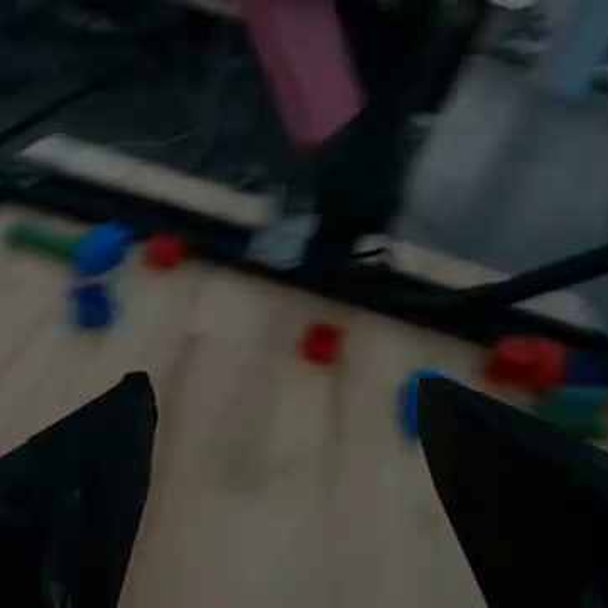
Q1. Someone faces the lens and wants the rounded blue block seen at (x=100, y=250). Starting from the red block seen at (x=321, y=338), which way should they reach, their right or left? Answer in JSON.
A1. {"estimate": "right"}

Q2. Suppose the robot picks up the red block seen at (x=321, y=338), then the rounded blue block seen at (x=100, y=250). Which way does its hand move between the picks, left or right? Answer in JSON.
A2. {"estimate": "left"}

